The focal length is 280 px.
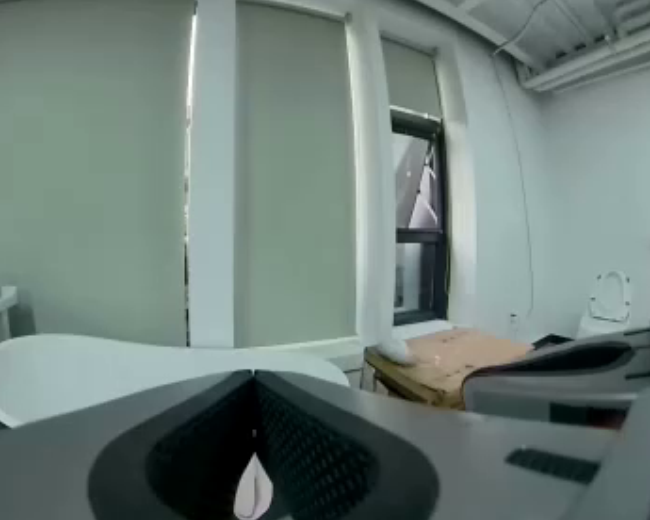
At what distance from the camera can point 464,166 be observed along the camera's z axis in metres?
2.07

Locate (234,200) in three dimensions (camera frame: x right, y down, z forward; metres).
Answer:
(-0.464, -0.310, 1.409)

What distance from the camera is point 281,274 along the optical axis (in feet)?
5.12

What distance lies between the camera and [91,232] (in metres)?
1.08

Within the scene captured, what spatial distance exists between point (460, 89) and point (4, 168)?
3.03 meters

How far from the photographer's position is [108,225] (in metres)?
1.12

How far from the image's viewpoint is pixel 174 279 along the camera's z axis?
4.230 feet

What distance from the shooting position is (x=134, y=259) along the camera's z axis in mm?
1191

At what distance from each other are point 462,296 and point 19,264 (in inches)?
111.15

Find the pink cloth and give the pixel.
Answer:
[251,488]

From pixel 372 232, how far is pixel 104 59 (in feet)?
5.94

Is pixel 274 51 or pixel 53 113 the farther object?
pixel 274 51

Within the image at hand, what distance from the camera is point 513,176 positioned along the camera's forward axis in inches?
89.76

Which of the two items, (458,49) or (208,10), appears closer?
(208,10)

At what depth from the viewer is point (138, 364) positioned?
104.6cm

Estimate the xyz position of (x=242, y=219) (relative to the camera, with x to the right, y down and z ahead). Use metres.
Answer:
(-0.428, -0.211, 1.435)

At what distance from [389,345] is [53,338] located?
4.710 ft

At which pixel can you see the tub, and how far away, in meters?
(104, 368), 0.956 meters
